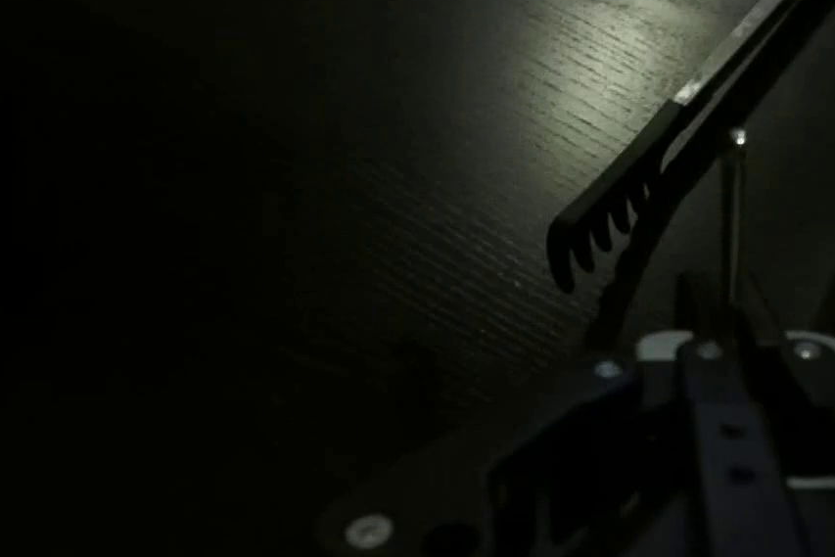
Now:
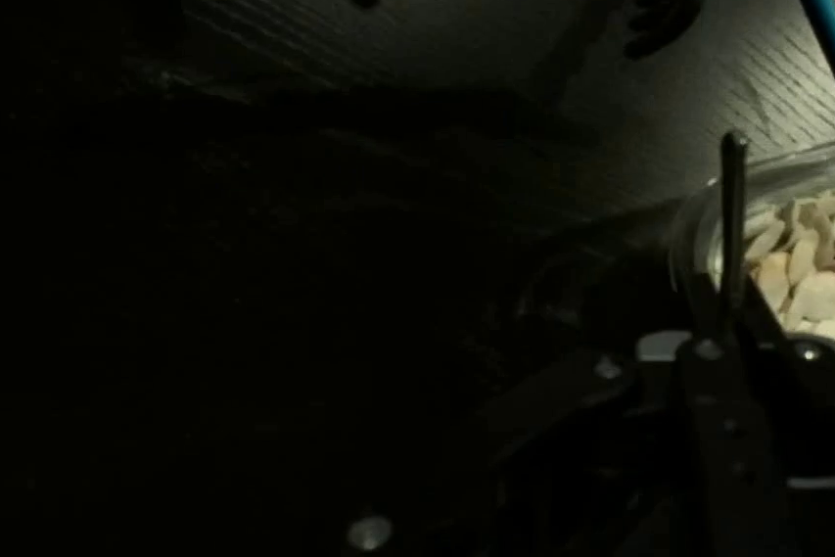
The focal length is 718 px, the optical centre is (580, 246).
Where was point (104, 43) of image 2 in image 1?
[374, 440]
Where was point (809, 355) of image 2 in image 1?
on the gripper
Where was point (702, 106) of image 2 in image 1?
out of view
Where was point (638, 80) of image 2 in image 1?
out of view
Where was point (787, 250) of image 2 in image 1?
out of view
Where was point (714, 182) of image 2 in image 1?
out of view
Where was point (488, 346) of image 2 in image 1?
out of view
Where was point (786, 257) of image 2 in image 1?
out of view
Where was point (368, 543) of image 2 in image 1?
on the gripper
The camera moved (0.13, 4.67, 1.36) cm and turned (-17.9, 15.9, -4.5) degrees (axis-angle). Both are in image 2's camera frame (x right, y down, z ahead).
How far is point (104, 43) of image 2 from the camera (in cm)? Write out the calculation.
In image 1: (374, 440)
Lens distortion: small
Corrected for the turn = (374, 440) rotated by (17.9, -15.9, 4.5) degrees = (136, 193)
Disparity in y = 193 − 43 = 150 px
Pixels from centre = 193 − 246 = -53 px
Depth = (focal length × move down − pixels from centre × move ahead) ÷ disparity = (718 × 4.67 − (-53) × 1.36) ÷ 150 = (3353.06 − (-72.08)) ÷ 150 = 3425.14 ÷ 150 = 22.8 cm
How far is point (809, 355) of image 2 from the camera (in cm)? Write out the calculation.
In image 1: it moves with the camera, so can't triangulate
Depth ≈ 12.6 cm
